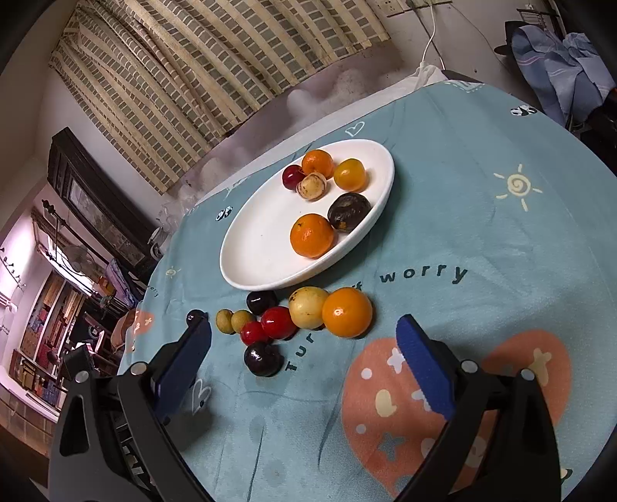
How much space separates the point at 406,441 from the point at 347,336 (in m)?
0.09

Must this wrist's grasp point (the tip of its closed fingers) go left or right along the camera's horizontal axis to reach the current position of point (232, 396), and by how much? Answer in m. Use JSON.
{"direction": "left", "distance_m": 0.075}

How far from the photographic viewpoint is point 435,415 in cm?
9.8

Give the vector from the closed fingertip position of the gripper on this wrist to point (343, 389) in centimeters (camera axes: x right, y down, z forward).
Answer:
(2.6, 6.2, 1.9)

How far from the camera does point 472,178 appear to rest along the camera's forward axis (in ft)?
0.55

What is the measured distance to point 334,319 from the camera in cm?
16.1

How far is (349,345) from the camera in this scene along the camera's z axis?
170 millimetres

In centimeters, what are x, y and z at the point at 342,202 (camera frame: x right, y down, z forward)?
(3.7, -4.9, 23.1)

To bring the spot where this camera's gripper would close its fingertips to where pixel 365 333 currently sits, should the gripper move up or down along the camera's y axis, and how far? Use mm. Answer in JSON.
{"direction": "down", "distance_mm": 25}

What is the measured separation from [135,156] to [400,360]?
1543 mm

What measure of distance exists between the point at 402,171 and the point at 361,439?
0.26 metres

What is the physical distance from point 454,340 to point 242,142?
1.20m

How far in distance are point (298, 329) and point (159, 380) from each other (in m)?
0.16

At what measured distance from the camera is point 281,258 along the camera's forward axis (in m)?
0.28

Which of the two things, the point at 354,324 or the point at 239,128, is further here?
the point at 239,128

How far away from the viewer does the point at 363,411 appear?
0.13m

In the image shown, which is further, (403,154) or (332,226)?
(403,154)

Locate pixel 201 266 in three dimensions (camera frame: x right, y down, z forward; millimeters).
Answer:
(-198, 28, 419)

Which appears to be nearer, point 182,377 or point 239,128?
point 182,377

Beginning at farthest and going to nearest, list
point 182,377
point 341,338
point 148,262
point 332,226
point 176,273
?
point 148,262
point 176,273
point 332,226
point 341,338
point 182,377

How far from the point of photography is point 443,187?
19.0 cm

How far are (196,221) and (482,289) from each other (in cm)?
66.0

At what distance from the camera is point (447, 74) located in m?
0.32

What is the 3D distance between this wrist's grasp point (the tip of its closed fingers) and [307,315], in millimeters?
54

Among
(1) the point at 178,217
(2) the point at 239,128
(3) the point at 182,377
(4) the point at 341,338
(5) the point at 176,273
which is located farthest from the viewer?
(1) the point at 178,217

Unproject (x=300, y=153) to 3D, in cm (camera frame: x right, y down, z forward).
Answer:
(-1.1, -20.7, 47.1)

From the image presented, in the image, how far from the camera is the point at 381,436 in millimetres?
110
